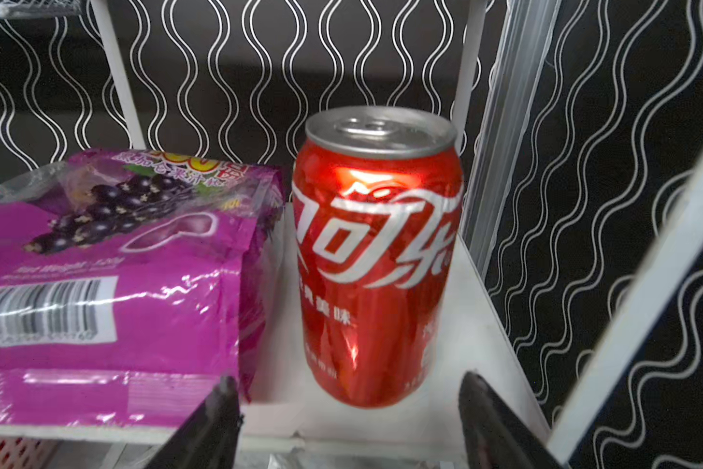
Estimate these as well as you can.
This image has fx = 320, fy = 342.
**I need the purple packet at pixel (78, 288) at the upright soda can at pixel (374, 253). Do I move it left or right in the picture?**
right

**Would advancing the gripper 0.04 m along its pointing direction leave the fingertips short of the point level with the purple packet at pixel (78, 288)?**
no

